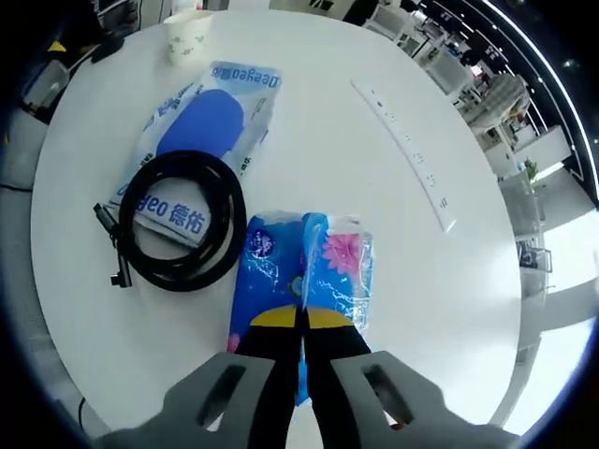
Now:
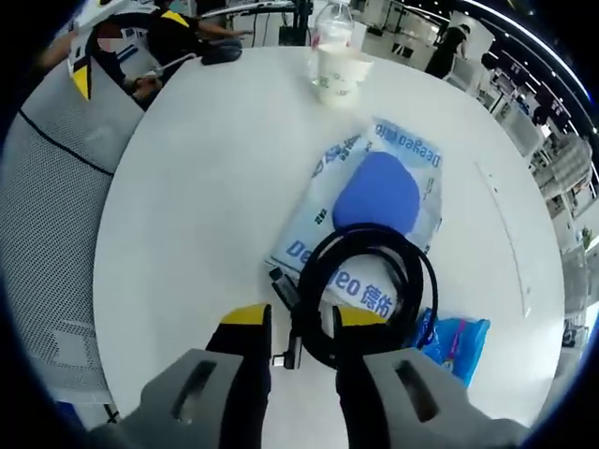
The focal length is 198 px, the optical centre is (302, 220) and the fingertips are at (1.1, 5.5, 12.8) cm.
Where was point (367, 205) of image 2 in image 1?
[186, 139]
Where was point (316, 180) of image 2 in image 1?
[146, 131]
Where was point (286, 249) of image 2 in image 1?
[117, 191]
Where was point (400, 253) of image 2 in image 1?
[199, 170]
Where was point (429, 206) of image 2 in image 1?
[255, 123]
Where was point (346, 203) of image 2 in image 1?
[167, 143]
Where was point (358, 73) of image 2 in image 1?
[197, 30]
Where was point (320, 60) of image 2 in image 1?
[165, 30]
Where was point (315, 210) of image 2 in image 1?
[141, 155]
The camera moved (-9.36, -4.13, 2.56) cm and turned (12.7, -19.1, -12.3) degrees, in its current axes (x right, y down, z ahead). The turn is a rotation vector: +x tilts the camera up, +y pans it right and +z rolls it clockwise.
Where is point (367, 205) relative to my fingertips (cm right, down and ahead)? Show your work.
In image 1: (186, 139)
Lens distortion: too large to triangulate
Estimated depth ≈ 16.1 cm
Right of the camera ≈ 5.5 cm
Down from the camera ≈ -1.3 cm
From the fingertips = (right, down, depth) - fingertips = (5.5, -1.3, 16.1) - (1.1, 5.5, 12.8) = (4.4, -6.8, 3.3) cm
Between the fingers? no
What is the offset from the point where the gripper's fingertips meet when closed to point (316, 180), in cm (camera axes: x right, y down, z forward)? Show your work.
In image 1: (146, 131)
Lens distortion: too large to triangulate
Estimated depth ≈ 16.9 cm
Right of the camera = (x - centre x) · depth / focal length = (316 - 302) · 16.9 / 198 = 1.2 cm
Down from the camera = (y - centre y) · depth / focal length = (180 - 220) · 16.9 / 198 = -3.4 cm
From the fingertips = (right, down, depth) - fingertips = (1.2, -3.4, 16.9) - (1.1, 5.5, 12.8) = (0.1, -8.9, 4.1) cm
Between the fingers? no
